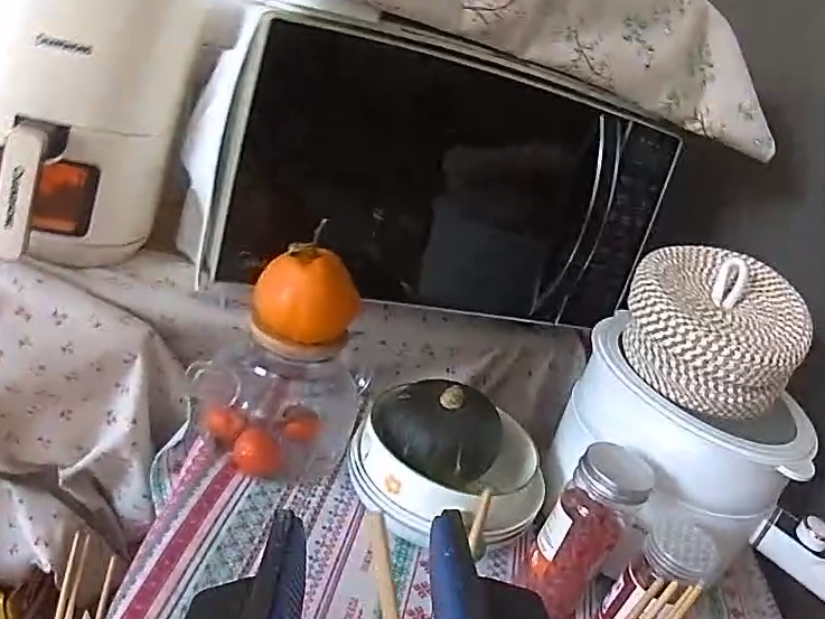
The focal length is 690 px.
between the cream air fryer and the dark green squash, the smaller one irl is the dark green squash.
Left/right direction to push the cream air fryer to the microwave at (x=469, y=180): right.
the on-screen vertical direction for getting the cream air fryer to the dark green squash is down
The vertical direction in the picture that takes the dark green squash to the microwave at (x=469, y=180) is up.
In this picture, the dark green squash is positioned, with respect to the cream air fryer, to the right.
